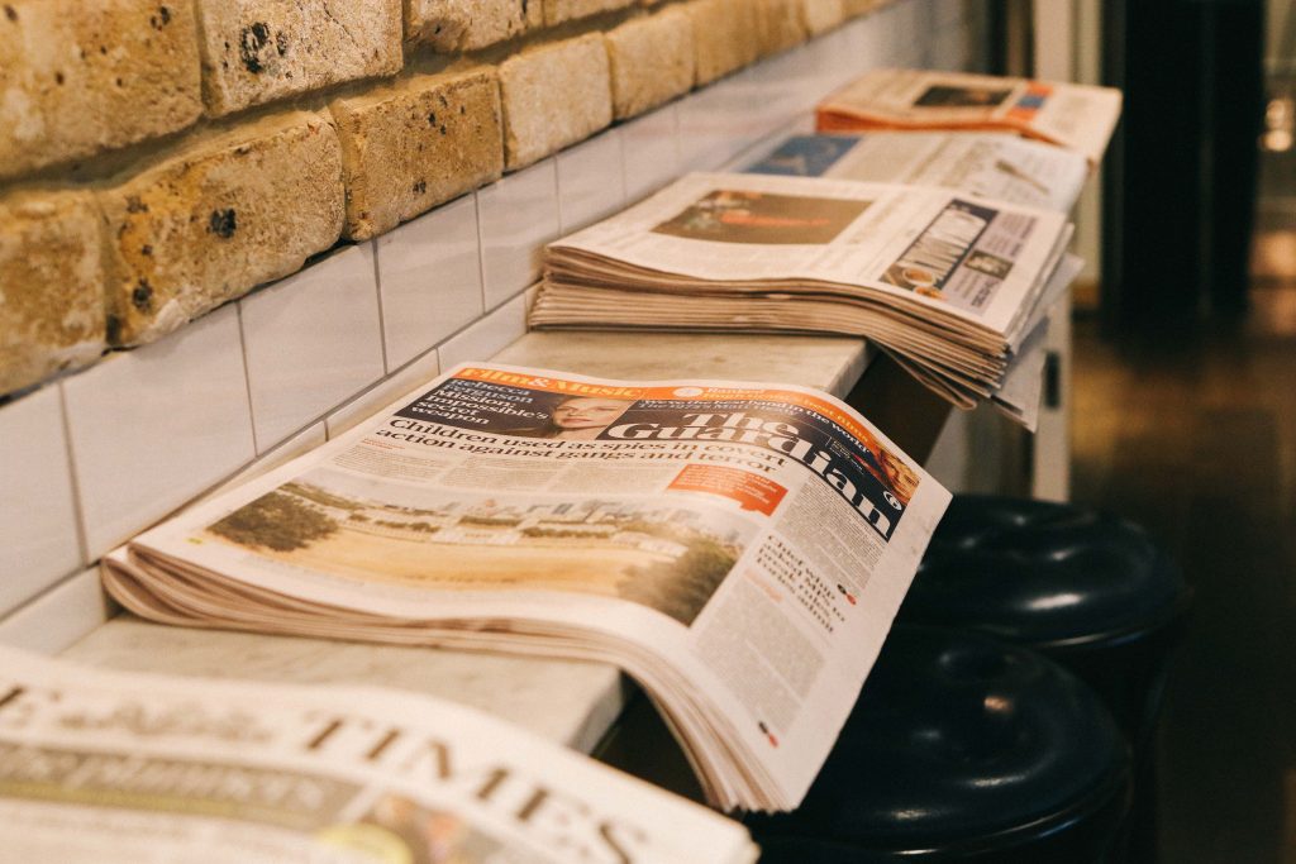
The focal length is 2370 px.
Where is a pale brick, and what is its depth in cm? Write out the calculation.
Position in the image: (219, 220)
Opposite edges: (108, 299), (336, 141)
Apparent size = sqrt((336 - 108)^2 + (299 - 141)^2) = 277 px
Actual size ≈ 12.0 cm
Distance = focal length * actual size / apparent size = 2370 * 12.0 / 277 = 102.7 cm
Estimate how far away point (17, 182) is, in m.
0.918
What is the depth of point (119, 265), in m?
0.968
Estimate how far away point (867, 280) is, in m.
1.294
